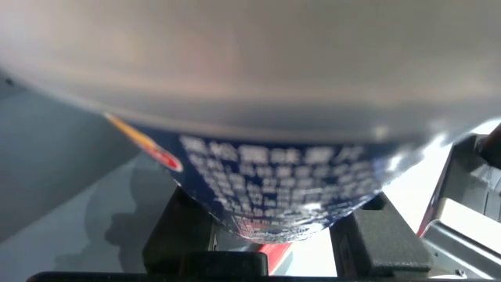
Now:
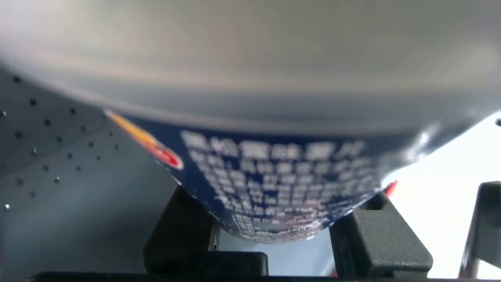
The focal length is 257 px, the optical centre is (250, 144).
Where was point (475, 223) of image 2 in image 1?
[447, 167]
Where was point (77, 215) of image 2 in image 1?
[36, 115]
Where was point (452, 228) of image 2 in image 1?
[425, 172]
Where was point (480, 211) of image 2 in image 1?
[453, 156]
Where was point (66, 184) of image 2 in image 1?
[24, 85]
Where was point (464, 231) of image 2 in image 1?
[436, 176]
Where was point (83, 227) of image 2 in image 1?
[42, 127]
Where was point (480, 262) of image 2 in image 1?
[446, 199]
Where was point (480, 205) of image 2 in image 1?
[454, 152]
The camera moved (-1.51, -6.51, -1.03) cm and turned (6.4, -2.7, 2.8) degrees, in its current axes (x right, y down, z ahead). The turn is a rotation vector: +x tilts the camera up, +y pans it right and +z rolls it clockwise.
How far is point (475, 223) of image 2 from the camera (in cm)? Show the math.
Match in image 1: (447, 167)
Lens distortion: small
With the camera's turn undone = (447, 167) rotated by (-6.4, 2.7, -2.8) degrees = (472, 187)
Shift in y = 187 − 223 = -36 px
Pixels from centre = 187 − 144 = 43 px
Depth = (focal length × move down − pixels from centre × move ahead) ÷ shift = (257 × (-6.51) − 43 × (-1.03)) ÷ (-36) = (-1673.07 − (-44.29)) ÷ (-36) = -1628.78 ÷ (-36) = 45.2 cm
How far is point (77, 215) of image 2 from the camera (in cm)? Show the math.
Match in image 1: (36, 115)
Lens distortion: small
With the camera's turn undone = (36, 115) rotated by (-6.4, 2.7, -2.8) degrees = (56, 154)
Shift in y = 154 − 215 = -61 px
Pixels from centre = 154 − 144 = 10 px
Depth = (focal length × move down − pixels from centre × move ahead) ÷ shift = (257 × (-6.51) − 10 × (-1.03)) ÷ (-61) = (-1673.07 − (-10.3)) ÷ (-61) = -1662.77 ÷ (-61) = 27.3 cm
